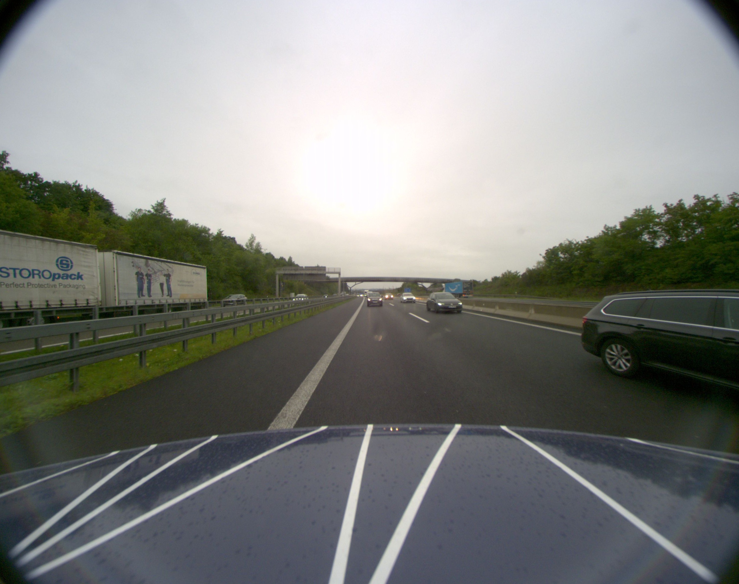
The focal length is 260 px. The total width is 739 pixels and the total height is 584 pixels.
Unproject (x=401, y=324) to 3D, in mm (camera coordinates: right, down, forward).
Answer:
(1527, 1494, 12969)

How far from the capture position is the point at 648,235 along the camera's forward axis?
31.9 metres

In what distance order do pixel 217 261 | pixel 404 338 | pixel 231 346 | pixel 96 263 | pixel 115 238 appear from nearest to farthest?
pixel 231 346 → pixel 404 338 → pixel 96 263 → pixel 115 238 → pixel 217 261

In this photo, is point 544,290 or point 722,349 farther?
point 544,290

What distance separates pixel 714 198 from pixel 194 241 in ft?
219

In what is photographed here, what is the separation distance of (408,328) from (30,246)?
16.2 metres

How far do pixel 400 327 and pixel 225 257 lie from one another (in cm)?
4540

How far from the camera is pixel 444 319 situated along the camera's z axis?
15.1m

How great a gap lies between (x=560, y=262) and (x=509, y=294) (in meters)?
9.74

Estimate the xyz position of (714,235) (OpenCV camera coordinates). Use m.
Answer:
(33.16, -5.70, 25.05)

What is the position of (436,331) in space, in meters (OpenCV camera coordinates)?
(2.69, 1.50, 10.57)

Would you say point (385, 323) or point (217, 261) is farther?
point (217, 261)

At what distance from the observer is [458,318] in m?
14.7

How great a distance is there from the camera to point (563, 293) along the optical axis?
40.5m

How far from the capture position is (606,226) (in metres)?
34.5

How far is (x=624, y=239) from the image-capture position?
32.8 m

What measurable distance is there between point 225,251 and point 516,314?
160 ft

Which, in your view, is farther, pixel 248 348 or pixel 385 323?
pixel 385 323

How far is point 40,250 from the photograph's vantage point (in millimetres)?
11049

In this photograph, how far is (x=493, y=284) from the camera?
7116 cm

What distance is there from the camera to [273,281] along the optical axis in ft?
240

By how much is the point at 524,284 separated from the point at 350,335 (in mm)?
56043

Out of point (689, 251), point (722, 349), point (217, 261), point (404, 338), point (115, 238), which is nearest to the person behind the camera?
point (722, 349)
